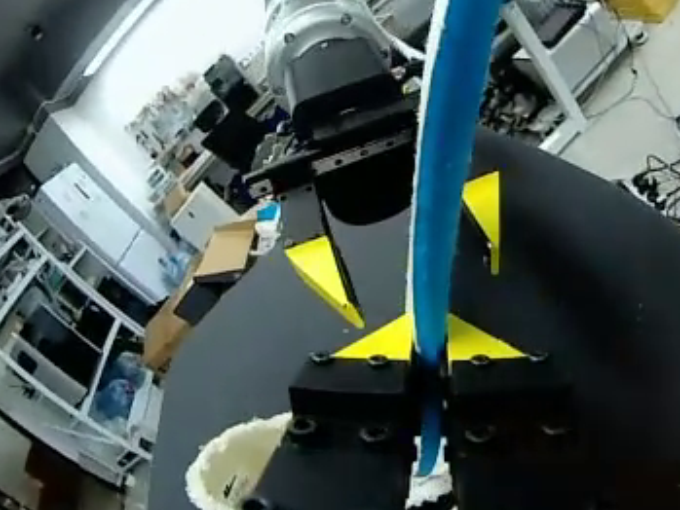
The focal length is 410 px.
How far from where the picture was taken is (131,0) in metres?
3.413

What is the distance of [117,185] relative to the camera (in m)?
4.166

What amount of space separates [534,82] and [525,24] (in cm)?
39.8

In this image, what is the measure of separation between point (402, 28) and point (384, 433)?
1302 millimetres

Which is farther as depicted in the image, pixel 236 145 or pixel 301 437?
pixel 236 145

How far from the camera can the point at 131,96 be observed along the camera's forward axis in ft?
13.755

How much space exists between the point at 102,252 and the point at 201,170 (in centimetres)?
139.2

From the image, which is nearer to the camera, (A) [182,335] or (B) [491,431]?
(B) [491,431]

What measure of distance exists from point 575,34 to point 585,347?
5.172ft

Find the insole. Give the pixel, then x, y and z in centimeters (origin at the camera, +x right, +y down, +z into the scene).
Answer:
[468,4], at (1.7, -3.4, 4.7)

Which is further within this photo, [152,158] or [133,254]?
[152,158]

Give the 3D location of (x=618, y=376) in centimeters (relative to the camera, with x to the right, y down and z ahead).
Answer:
(13.7, 7.2, 17.3)

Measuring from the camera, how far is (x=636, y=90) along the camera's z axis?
3.964 feet

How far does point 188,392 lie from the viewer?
59.7cm

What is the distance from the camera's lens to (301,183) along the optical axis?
0.219 m

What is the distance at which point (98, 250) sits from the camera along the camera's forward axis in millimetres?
3504

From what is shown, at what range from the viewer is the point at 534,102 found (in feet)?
5.003

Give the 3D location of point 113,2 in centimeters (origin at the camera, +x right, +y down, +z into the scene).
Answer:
(-265.5, -245.7, 338.0)
